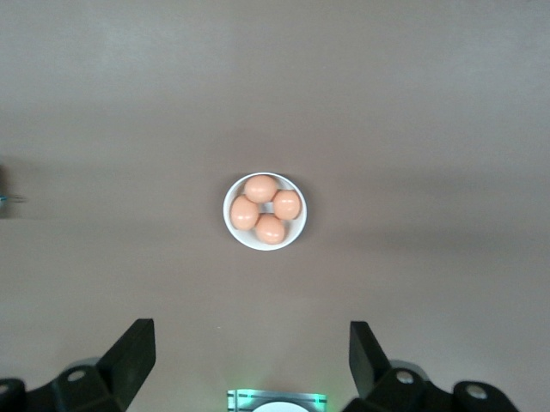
Advance the TCP 60 cm along its approach direction: would it remain short of the bowl @ (247, 238)?
(1) No (2) Yes
(1)
gripper pushed 75 cm where it points... still short of the brown egg @ (270, 229)?
(1) Yes (2) No
(2)
Does the bowl @ (247, 238) lie left or right of the jaws?
(1) right (2) left
(2)
